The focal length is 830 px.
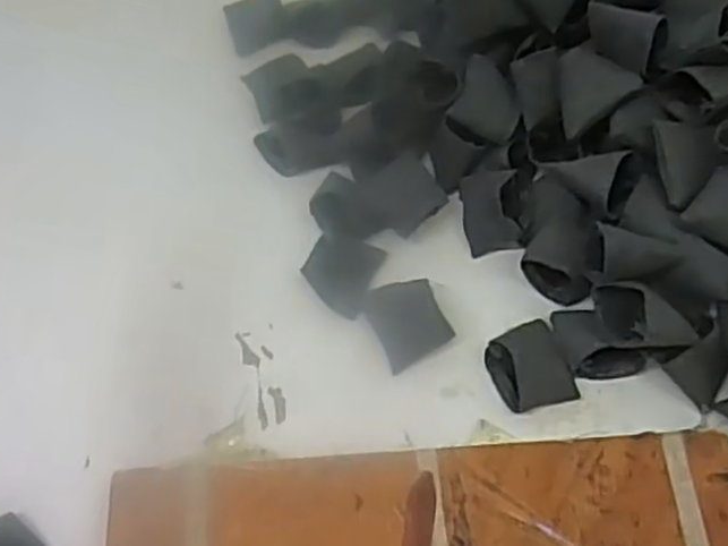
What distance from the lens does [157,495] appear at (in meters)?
0.360

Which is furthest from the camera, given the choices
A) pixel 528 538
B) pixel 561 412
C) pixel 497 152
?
pixel 497 152

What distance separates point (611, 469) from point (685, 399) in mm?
53

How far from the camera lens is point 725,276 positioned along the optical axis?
0.364 metres

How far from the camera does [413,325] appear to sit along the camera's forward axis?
40.8cm

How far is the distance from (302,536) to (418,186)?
187 millimetres

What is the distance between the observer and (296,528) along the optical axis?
35.1cm

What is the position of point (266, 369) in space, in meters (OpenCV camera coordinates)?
(-0.047, 0.047, 0.400)

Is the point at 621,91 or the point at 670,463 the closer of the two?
the point at 670,463

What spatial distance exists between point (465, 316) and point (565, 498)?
9.9 centimetres

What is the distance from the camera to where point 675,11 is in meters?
0.435

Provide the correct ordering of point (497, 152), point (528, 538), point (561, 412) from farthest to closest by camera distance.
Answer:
point (497, 152) → point (561, 412) → point (528, 538)

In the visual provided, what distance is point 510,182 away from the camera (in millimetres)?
415

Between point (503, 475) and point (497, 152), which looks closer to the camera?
point (503, 475)

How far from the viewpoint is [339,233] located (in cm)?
42.9

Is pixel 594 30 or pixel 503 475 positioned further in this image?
pixel 594 30

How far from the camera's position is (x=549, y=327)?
40.6 centimetres

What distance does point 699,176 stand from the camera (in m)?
0.393

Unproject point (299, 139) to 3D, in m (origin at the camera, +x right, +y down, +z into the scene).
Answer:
(-0.036, -0.073, 0.457)

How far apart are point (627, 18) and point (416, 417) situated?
216mm

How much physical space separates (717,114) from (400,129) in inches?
5.99

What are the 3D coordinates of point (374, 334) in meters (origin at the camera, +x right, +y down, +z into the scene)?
(0.005, 0.030, 0.408)

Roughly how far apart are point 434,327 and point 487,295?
34 mm
